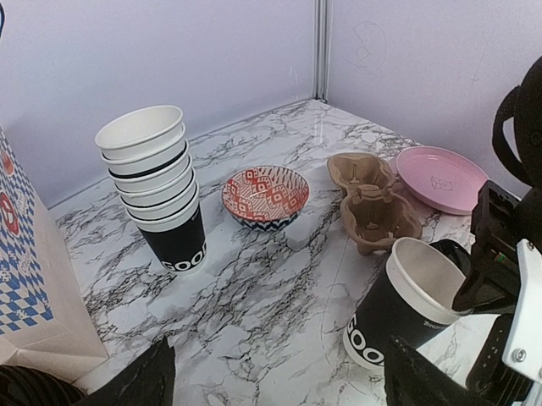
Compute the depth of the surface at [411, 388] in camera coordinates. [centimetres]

6.9

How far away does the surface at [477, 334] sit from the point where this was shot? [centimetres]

26.0

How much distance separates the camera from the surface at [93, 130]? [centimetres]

48.4

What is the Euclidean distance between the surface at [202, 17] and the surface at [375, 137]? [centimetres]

46.9

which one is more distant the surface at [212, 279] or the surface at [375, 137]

surface at [375, 137]

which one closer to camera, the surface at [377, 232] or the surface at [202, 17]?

surface at [377, 232]

